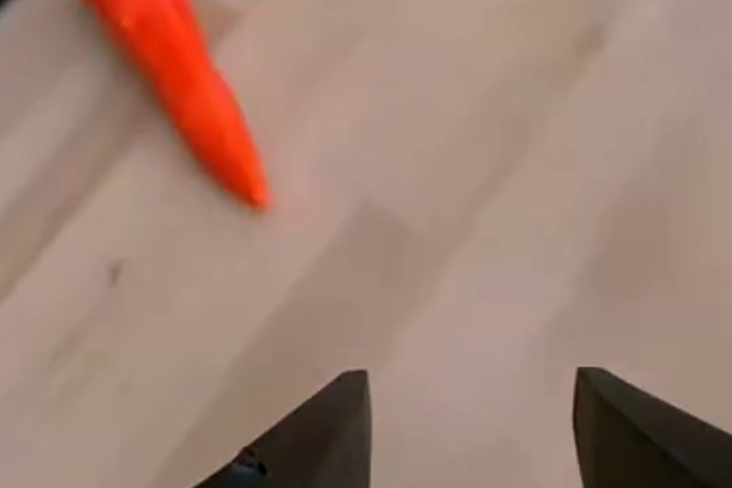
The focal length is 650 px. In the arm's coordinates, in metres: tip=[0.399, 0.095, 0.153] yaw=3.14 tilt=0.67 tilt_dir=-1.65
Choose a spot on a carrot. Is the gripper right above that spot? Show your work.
Carrot: pixel (167, 58)
Going straight down, the gripper lands at: (405, 459)
Offset right in the picture ≈ -0.101 m
Offset up in the picture ≈ 0.160 m
Picture right, in the arm's axes = (cos(yaw), sin(yaw)) = (cos(3.14), sin(3.14)) = (-1.000, 0.002)
Picture up, in the arm's axes = (-sin(yaw), cos(yaw)) = (-0.002, -1.000)
Move = offset right × picture right + offset up × picture up = -0.101 × (-1.000, 0.002) + 0.160 × (-0.002, -1.000) = (0.101, -0.160) m
New position = tip + move = (0.399, 0.095) + (0.101, -0.160) = (0.500, -0.065) m
Length of the move = √(0.101² + (-0.160)²) = 0.189 m
Lined up (within 0.02 m)? 0.189 ≥ 0.02, so no
